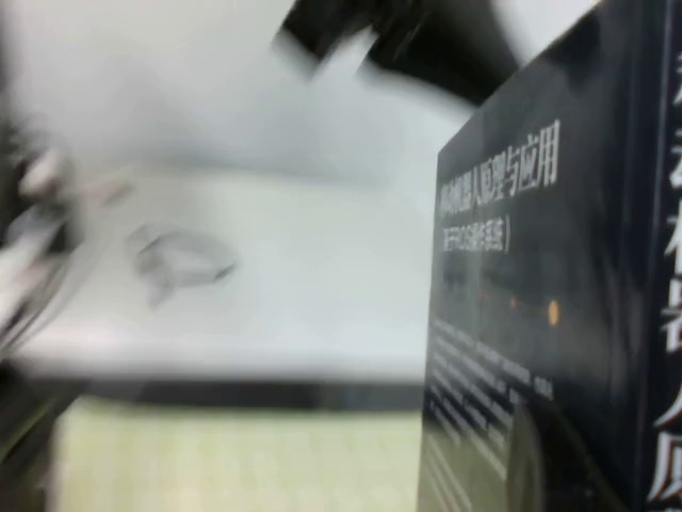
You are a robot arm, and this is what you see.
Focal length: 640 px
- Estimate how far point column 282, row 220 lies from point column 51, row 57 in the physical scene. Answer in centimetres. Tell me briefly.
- roughly 28.7cm
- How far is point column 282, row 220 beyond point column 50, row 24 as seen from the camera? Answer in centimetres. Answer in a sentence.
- My estimate is 13.9cm.
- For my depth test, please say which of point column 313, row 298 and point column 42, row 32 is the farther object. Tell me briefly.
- Point column 313, row 298, by depth.
